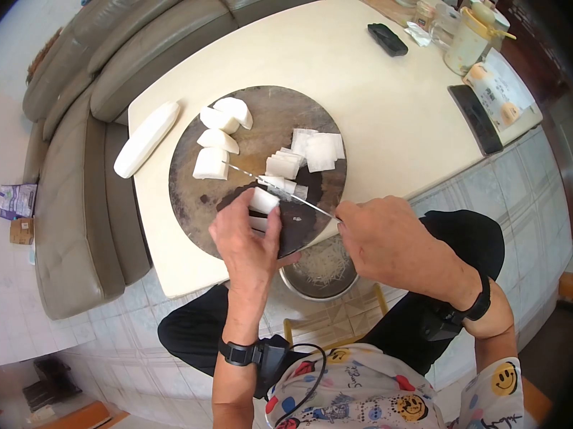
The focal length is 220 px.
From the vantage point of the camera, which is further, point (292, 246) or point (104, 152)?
point (104, 152)

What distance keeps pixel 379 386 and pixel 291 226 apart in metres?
0.297

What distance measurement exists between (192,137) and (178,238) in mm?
202

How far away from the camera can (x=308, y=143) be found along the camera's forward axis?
1.008 feet

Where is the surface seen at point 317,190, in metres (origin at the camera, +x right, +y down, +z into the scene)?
(0.044, -0.034, 0.313)

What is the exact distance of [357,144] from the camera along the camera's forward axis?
0.350m

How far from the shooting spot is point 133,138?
380mm

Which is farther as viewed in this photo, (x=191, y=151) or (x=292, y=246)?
(x=191, y=151)

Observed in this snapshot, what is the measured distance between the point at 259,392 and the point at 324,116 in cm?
58.7

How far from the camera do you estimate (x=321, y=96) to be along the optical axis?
1.222 ft

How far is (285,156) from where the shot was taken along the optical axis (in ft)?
1.029

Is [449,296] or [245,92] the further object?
[245,92]

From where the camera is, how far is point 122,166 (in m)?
0.392

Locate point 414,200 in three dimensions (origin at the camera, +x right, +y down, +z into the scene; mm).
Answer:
(492, -58, 740)

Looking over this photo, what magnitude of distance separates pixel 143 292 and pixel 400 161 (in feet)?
4.096

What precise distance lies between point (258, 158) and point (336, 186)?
0.413 ft

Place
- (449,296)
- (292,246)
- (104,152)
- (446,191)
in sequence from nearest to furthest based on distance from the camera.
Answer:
(449,296), (292,246), (446,191), (104,152)

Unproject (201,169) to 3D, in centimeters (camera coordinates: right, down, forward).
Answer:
(-13.3, -7.3, 32.7)

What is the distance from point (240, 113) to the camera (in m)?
0.305

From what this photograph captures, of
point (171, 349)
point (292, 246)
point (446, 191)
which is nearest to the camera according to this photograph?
point (292, 246)

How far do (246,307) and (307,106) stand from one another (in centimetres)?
31.7

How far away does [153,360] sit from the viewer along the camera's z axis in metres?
0.900

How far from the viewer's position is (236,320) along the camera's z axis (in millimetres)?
263
